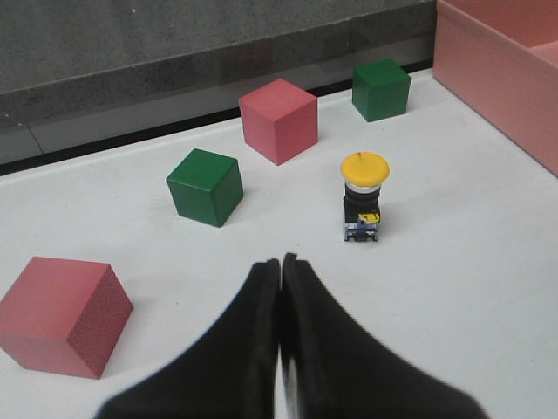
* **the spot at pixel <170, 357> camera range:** 31.7 cm.
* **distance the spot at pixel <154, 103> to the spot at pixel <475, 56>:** 35.9 cm.
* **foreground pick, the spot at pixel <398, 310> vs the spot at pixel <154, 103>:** The spot at pixel <398, 310>.
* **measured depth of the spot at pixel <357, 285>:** 35.1 cm.
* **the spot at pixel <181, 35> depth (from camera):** 49.2 cm.
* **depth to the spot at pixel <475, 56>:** 46.3 cm.
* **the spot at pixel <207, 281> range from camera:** 36.2 cm.
